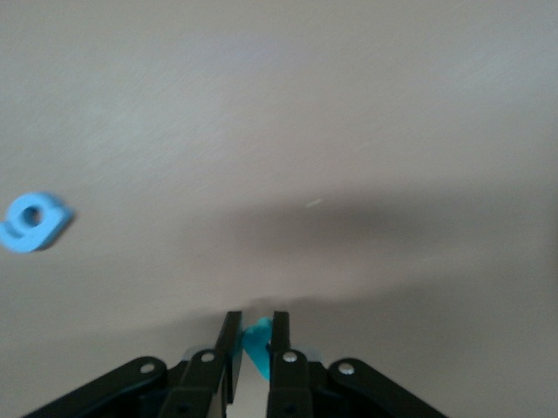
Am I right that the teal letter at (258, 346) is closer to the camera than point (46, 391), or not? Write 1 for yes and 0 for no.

1

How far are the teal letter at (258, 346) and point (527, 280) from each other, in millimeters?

about 156 millimeters

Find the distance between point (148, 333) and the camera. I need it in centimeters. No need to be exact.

about 19 centimeters

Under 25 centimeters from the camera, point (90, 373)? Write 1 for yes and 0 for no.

1

